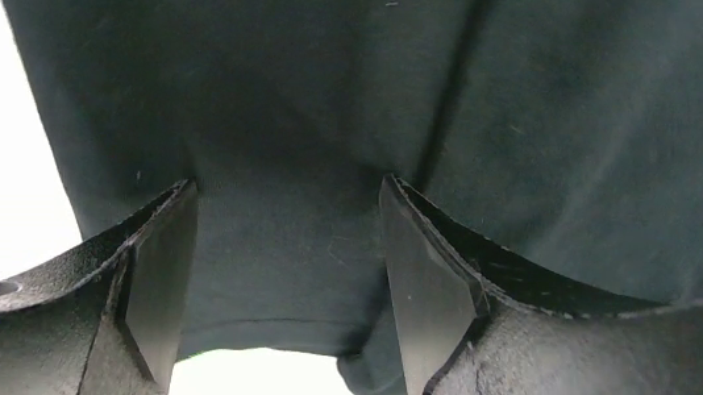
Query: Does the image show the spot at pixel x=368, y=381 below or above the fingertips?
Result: below
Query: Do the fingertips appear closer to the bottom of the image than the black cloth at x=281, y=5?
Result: yes
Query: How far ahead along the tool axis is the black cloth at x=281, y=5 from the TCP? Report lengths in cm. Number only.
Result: 1.8
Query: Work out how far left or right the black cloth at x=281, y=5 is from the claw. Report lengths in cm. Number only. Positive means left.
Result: 0.1
